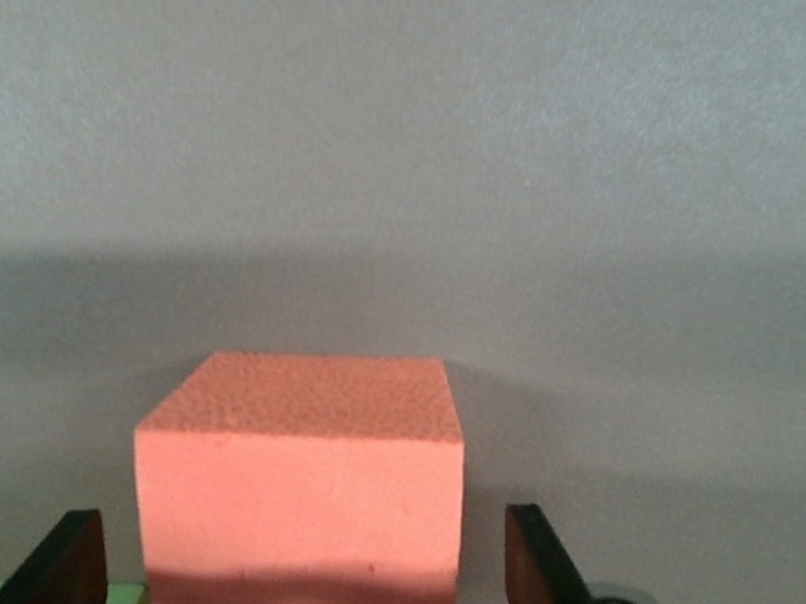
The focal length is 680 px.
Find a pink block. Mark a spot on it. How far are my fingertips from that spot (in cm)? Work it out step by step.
Where the fingertips would meet: pixel (307, 515), depth: about 16.4 cm
Pink block: pixel (300, 476), depth: about 11.5 cm
Ahead = object depth - fingertip depth = 11.5 - 16.4 = -4.9 cm
Right of the fingertips: about 0.2 cm
Down from the fingertips: about -2.4 cm
Total distance = sqrt(ahead^2 + right^2 + down^2) = sqrt((-4.9)^2 + 0.2^2 + (-2.4)^2) = 5.5 cm
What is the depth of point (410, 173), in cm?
17.0
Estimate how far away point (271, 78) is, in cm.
17.0
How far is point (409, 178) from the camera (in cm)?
17.1
